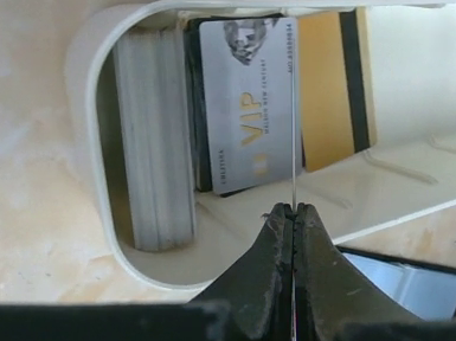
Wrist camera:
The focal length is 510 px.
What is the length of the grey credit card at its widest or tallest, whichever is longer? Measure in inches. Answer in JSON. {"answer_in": 3}
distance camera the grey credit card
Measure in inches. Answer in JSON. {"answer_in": 10}
